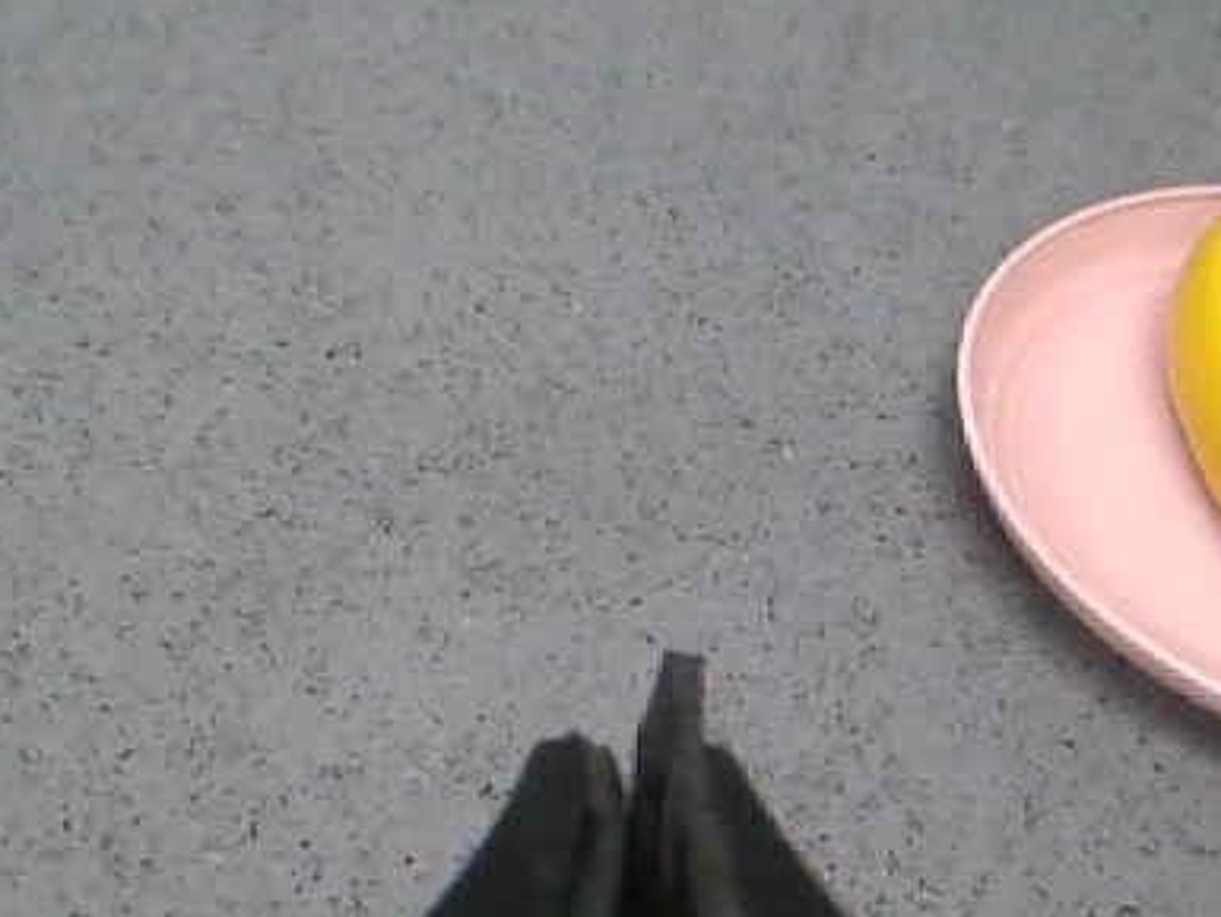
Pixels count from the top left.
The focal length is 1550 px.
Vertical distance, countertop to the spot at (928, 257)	0 mm.
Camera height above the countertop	295 mm.
